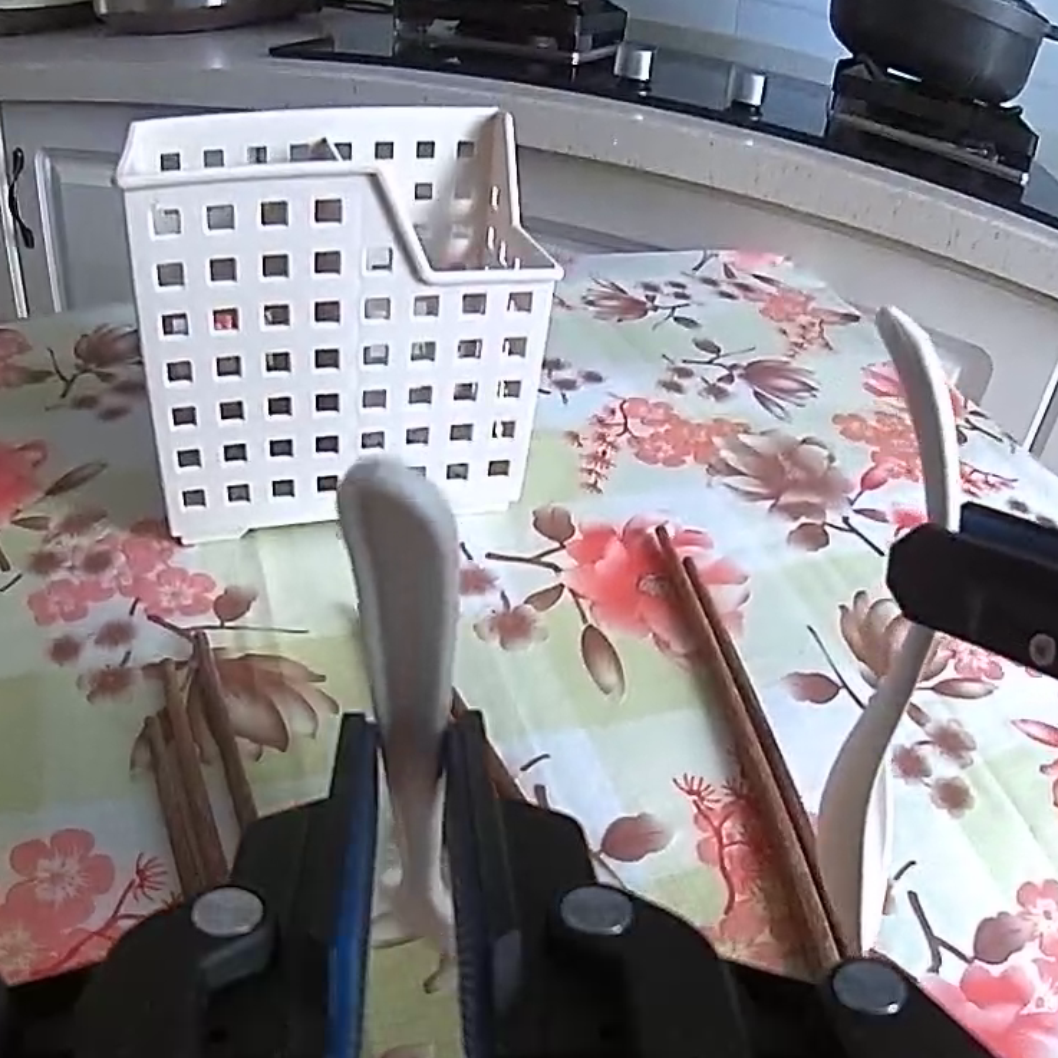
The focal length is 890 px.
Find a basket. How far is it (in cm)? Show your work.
Location: (340, 277)
Endpoints: (141, 334), (551, 291)
Apparent span = sqrt((551 - 141)^2 + (334 - 291)^2) = 412 px
Actual span ≈ 14.1 cm
Depth = focal length * actual span / apparent span = 890 * 14.1 / 412 = 30.5 cm
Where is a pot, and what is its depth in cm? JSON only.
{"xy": [915, 12], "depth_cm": 61.7}
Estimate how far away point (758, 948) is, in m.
0.22
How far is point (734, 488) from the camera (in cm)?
39.1
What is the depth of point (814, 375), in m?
0.49
